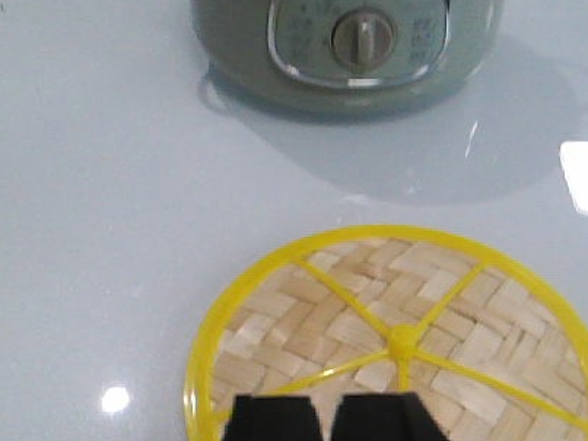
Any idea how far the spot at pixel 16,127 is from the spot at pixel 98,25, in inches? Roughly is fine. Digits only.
6
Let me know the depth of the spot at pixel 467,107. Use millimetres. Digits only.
562
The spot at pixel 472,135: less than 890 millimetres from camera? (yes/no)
Yes
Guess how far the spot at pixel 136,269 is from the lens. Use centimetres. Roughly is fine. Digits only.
44
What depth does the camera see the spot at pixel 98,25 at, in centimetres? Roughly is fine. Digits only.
64
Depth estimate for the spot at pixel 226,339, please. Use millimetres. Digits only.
375
